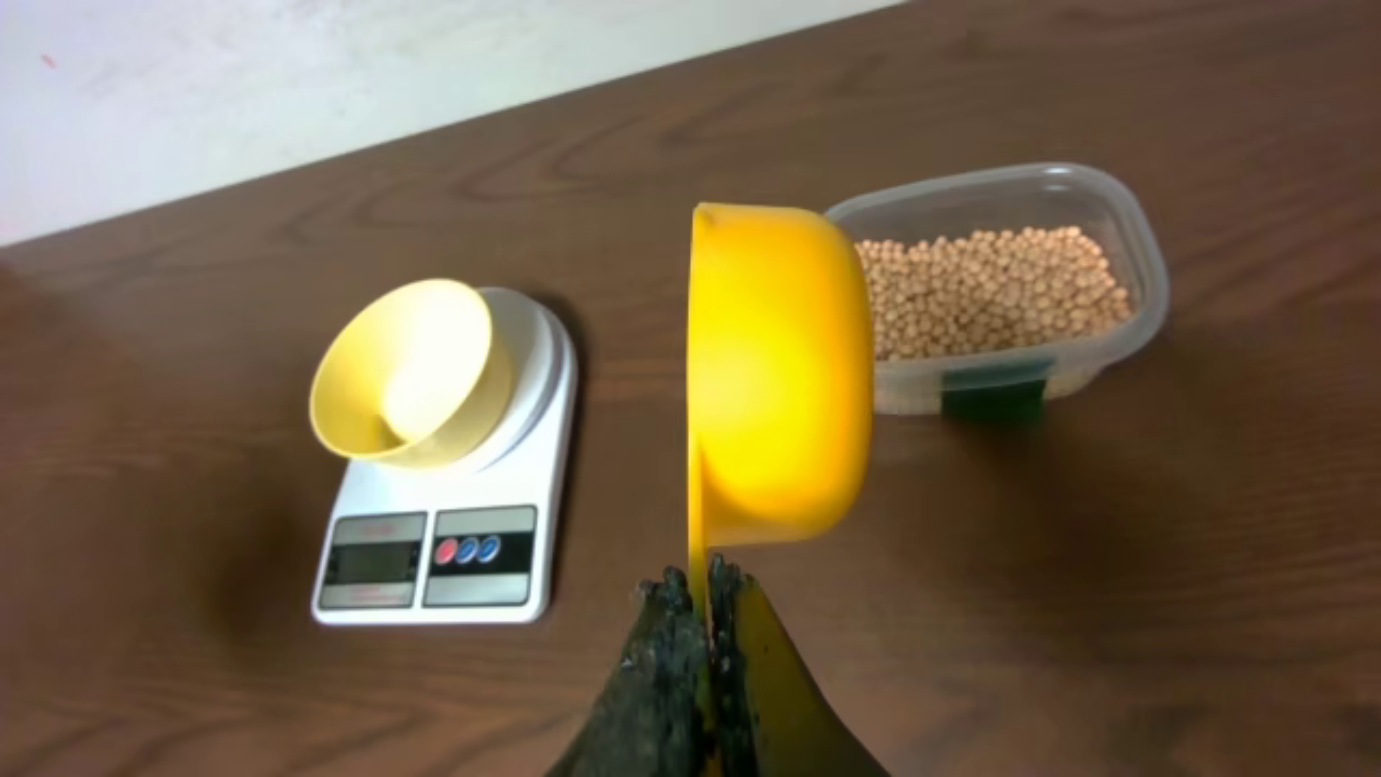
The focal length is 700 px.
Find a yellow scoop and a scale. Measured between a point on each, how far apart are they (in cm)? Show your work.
Yellow scoop: pixel (780, 324), depth ≈ 9.9 cm
Scale: pixel (439, 549), depth ≈ 40.0 cm
Difference in the image plane ≈ 18.5 cm
Depth difference = 40.0 - 9.9 = 30.1 cm
Total distance = √(difference in the image plane² + depth difference²) = √(18.5² + 30.1²) = 35.3 cm
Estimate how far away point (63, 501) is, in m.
0.556
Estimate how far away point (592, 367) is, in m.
0.462
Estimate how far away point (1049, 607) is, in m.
0.308
